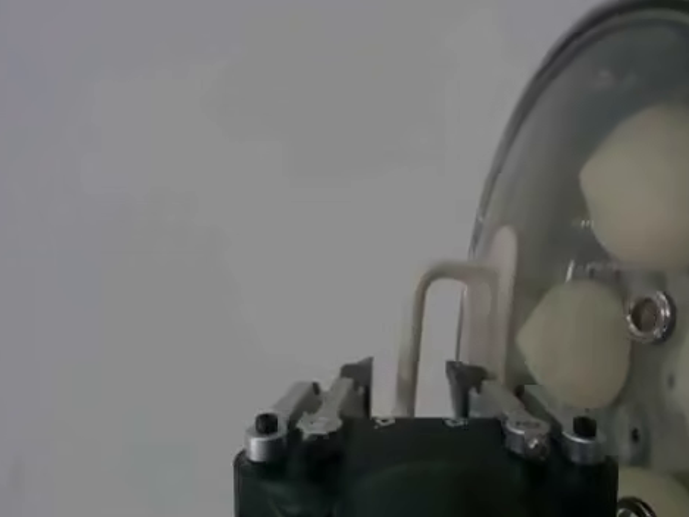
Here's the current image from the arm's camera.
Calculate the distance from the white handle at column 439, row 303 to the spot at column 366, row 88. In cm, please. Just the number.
24.2
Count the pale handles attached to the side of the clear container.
one
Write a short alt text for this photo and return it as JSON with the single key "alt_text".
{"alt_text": "A robot gripper near a pale handle on the side of a clear rounded container with cream-coloured rounded shapes inside, against a plain light grey surface."}
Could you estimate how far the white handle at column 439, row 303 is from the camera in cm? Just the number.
51.7
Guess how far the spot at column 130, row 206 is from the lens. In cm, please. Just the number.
50.0
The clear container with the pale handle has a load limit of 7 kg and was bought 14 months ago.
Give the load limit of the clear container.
7 kg
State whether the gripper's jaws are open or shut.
open
